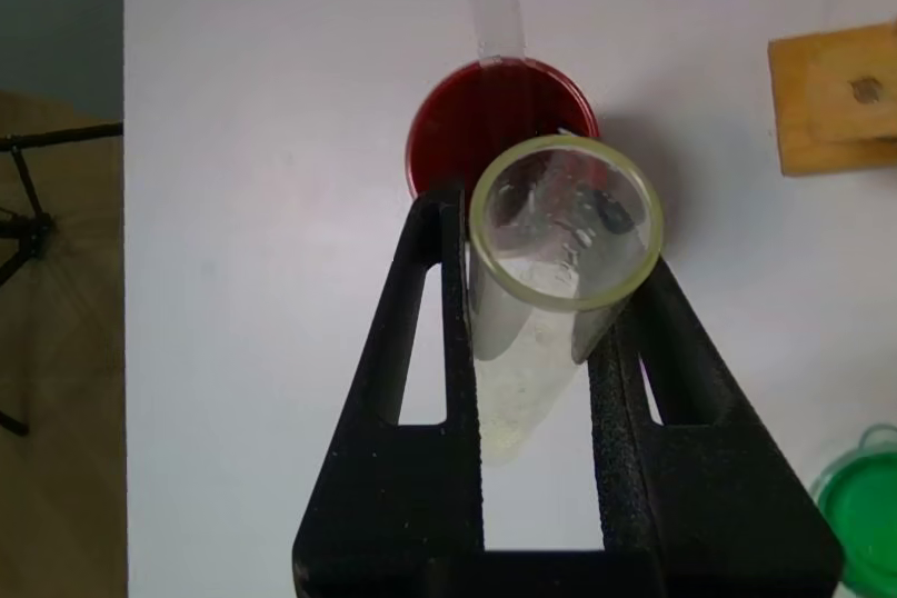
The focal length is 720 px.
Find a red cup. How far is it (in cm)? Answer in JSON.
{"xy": [471, 121], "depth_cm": 33.8}
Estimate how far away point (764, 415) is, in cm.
33.8
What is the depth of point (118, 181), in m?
1.484
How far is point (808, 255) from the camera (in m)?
0.338
